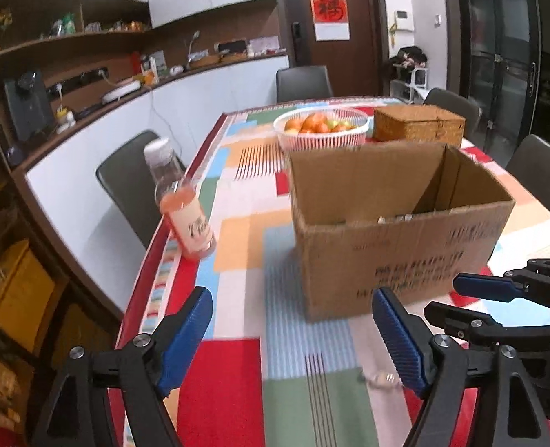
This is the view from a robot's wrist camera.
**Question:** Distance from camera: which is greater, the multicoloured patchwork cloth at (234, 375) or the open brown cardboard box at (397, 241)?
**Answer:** The multicoloured patchwork cloth

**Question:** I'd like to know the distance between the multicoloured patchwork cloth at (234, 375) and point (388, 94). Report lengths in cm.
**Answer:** Roughly 256 cm

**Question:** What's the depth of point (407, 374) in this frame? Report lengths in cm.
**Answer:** Roughly 7 cm

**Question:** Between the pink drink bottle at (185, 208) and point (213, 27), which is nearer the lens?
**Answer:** The pink drink bottle at (185, 208)

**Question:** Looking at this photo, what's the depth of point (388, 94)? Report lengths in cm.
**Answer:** Roughly 204 cm

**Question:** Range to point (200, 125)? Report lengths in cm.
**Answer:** Roughly 193 cm

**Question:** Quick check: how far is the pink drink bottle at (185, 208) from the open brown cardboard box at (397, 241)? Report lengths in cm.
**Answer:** Roughly 27 cm

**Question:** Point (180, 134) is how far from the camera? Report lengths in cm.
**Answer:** Roughly 173 cm

